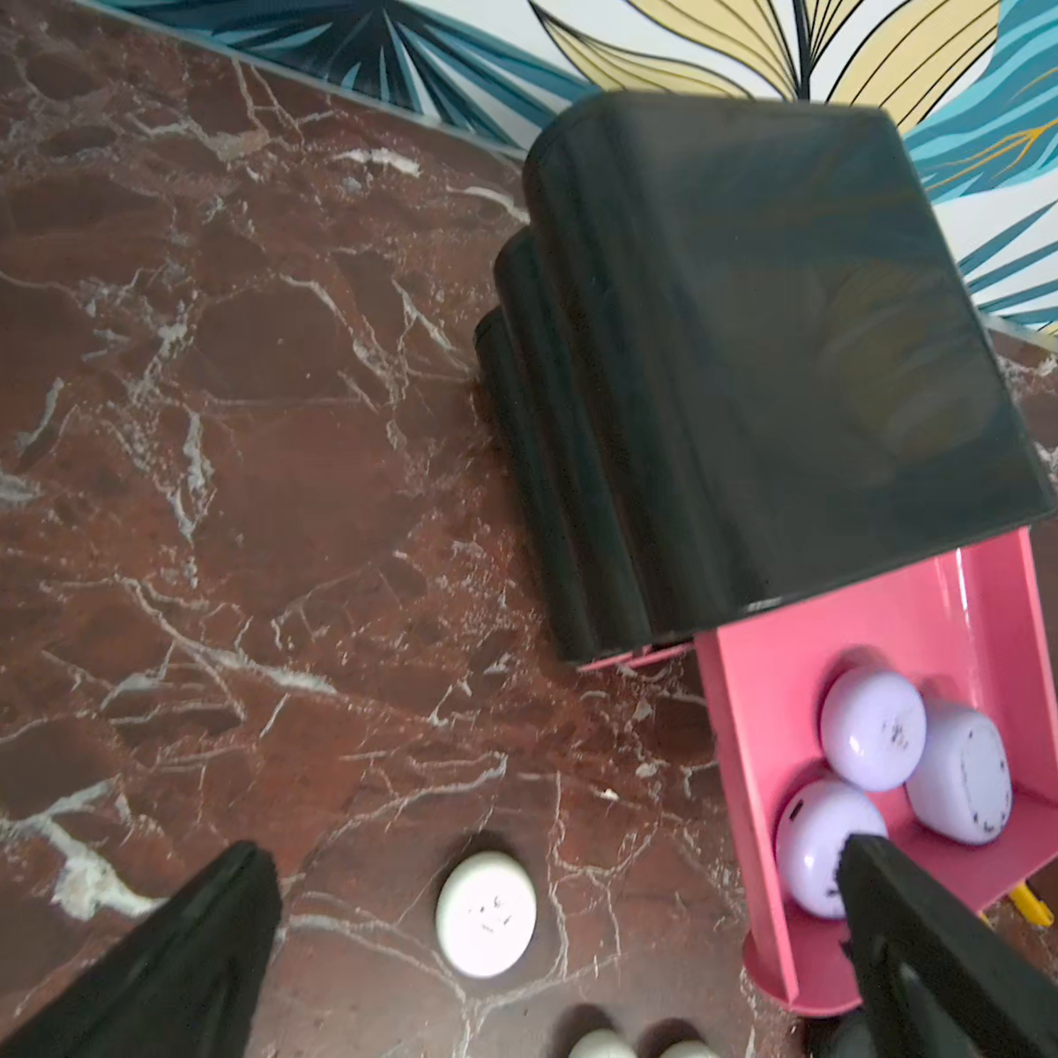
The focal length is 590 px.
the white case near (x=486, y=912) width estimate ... 4.9 centimeters.
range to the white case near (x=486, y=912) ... 28.7 centimeters.
